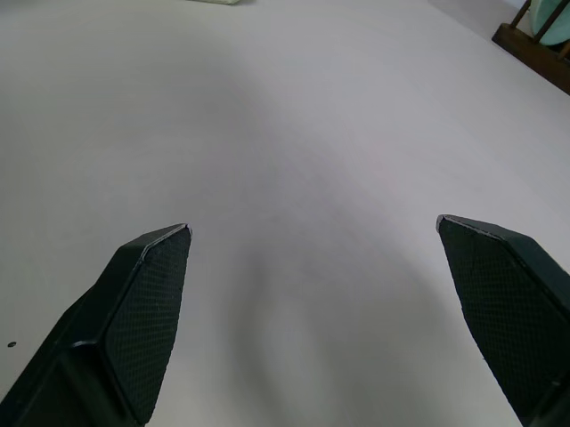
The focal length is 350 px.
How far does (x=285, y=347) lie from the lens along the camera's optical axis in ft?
0.477

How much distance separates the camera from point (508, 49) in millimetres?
436

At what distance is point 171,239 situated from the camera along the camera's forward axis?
87 millimetres

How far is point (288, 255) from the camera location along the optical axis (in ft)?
0.579

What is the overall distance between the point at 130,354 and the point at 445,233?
0.085 metres

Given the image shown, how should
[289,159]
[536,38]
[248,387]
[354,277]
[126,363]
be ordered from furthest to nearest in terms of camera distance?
[536,38], [289,159], [354,277], [248,387], [126,363]

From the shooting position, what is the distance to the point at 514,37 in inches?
16.77

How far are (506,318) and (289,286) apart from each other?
104mm

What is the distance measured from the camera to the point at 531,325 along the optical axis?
64 millimetres

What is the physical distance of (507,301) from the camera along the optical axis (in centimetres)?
7.1

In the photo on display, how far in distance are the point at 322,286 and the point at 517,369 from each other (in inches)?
4.05

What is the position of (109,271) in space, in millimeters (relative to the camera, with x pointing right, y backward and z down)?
(-33, -68, 11)

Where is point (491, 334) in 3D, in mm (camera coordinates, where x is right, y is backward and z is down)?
(46, -77, 27)

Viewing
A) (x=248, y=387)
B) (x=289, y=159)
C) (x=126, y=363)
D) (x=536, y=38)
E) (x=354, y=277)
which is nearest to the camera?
(x=126, y=363)

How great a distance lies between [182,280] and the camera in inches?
3.71

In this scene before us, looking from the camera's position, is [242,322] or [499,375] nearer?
[499,375]

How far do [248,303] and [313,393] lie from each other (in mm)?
45

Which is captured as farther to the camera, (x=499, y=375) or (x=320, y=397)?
(x=320, y=397)

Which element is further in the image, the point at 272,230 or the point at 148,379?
the point at 272,230

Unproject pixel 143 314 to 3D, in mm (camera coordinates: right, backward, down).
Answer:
(-27, -68, 20)

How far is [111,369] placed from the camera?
58 mm

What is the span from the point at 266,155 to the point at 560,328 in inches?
7.19

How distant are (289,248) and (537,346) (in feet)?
0.406
